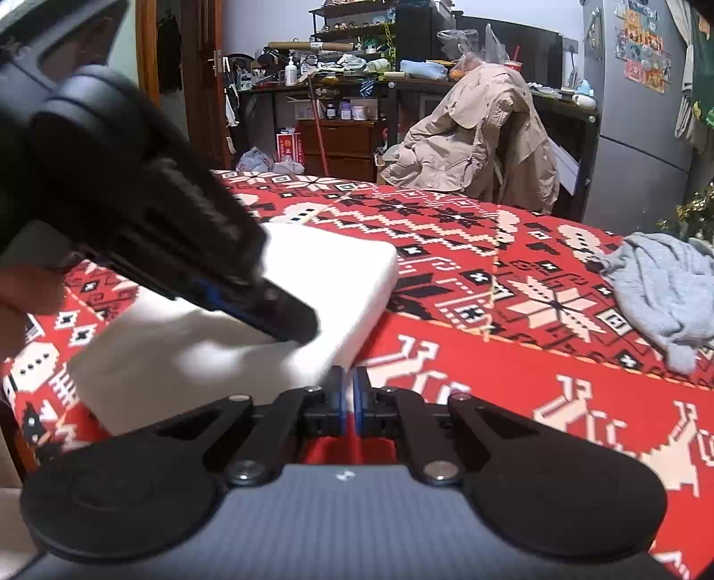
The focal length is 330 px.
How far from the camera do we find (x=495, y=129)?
75.1 cm

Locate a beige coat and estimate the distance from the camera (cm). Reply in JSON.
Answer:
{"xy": [482, 134], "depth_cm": 77.6}

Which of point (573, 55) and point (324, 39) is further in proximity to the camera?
point (324, 39)

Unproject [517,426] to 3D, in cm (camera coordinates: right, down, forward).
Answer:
(4.3, 3.3, 6.9)

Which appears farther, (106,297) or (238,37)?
(238,37)

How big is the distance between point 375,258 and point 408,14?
5.445ft

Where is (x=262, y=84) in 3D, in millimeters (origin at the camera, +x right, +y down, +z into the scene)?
(-540, -1393, 1846)

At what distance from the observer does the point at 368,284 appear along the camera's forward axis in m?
0.206

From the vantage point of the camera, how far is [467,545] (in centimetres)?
3.5

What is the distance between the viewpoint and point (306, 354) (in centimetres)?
15.6

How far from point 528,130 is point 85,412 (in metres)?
1.081

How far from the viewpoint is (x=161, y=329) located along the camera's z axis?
16.8 cm

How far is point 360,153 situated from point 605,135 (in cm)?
126.4

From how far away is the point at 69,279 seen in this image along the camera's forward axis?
294 mm

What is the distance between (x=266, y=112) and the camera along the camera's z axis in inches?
87.95

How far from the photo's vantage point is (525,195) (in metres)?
0.944

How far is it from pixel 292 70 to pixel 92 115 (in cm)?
210.3

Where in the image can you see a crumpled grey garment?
(665,290)

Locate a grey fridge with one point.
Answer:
(634, 134)

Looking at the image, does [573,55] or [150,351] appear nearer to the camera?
[150,351]
